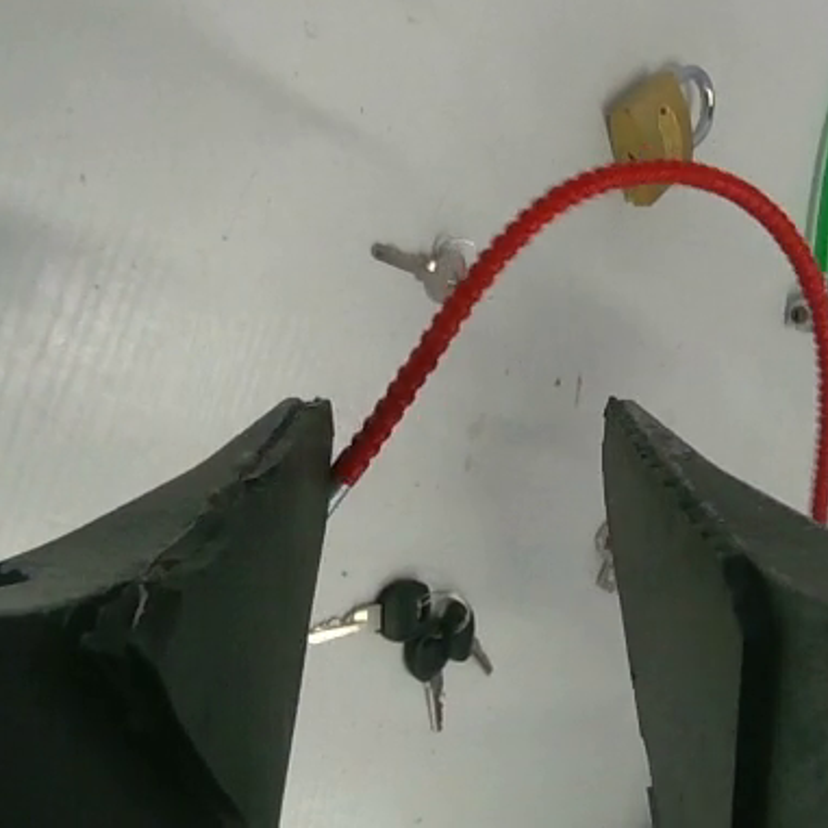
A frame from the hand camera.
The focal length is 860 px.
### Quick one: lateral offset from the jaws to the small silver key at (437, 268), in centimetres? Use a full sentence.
Compared with the fingertips, the small silver key at (437, 268) sits off to the side by 1.2 centimetres to the left.

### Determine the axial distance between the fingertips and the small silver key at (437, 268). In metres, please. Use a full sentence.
Ignoring sideways offset, the small silver key at (437, 268) is ahead of the fingertips along the tool axis by 0.129 metres.

